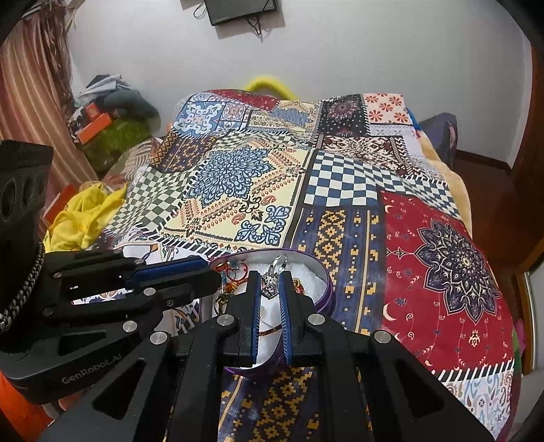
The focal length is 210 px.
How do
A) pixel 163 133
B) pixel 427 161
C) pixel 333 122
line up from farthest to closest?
pixel 163 133 > pixel 333 122 > pixel 427 161

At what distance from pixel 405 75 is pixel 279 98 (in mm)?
821

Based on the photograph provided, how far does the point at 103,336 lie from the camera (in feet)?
0.197

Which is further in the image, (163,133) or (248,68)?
(163,133)

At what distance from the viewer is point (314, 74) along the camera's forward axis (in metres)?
1.040

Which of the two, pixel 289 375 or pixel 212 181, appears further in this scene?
pixel 212 181

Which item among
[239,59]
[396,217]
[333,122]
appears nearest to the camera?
[396,217]

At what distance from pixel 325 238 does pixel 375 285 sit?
0.066 meters

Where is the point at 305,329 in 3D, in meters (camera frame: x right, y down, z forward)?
(0.014, 0.043, 0.077)

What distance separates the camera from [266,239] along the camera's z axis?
0.218 metres

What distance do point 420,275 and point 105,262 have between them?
9.48 inches

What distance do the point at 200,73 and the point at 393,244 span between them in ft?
4.938

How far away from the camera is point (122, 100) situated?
3.603 ft

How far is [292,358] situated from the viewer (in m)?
0.066

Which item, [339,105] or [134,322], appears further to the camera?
[339,105]

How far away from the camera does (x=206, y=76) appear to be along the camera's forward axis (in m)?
1.146

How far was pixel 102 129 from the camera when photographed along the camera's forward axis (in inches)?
41.31

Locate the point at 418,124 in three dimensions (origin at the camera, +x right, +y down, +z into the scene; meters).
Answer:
(0.406, -0.268, 0.448)

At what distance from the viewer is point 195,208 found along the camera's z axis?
27.2 centimetres

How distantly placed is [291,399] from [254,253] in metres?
0.118

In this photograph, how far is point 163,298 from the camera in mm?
98

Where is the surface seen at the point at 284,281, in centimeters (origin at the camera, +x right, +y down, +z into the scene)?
(0.7, 3.3, 11.4)

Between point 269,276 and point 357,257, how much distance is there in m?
0.079
